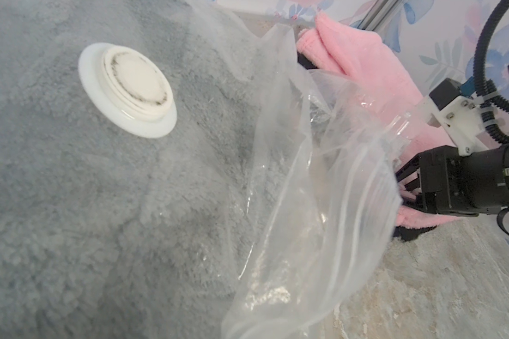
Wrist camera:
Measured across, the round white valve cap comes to 0.06 meters.
